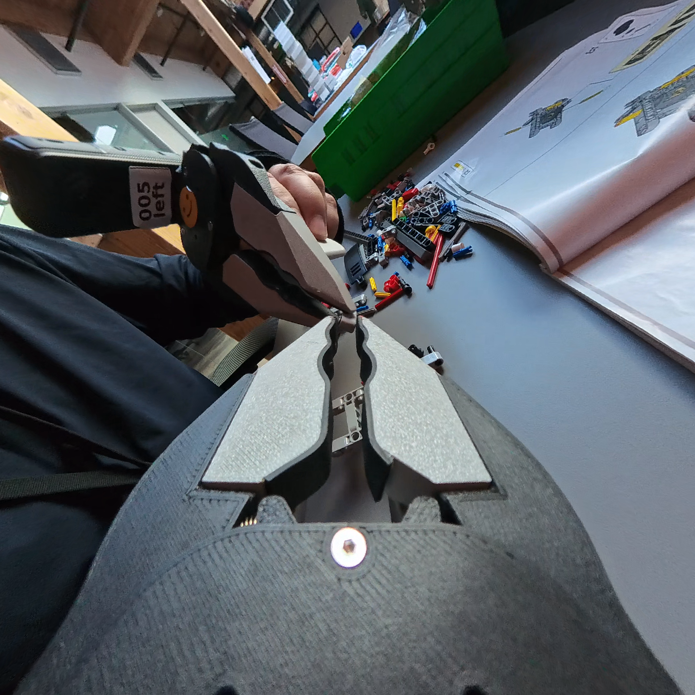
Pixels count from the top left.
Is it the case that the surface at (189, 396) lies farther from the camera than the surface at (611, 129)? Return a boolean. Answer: true
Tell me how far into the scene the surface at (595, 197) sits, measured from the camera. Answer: 15.0 cm
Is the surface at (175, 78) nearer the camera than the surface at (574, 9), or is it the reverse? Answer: the surface at (574, 9)
